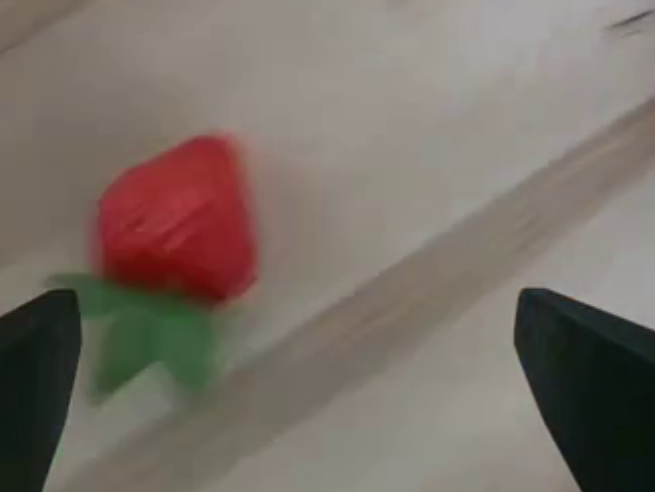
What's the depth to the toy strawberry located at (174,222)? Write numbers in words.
eleven centimetres
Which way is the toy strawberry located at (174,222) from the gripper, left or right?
left
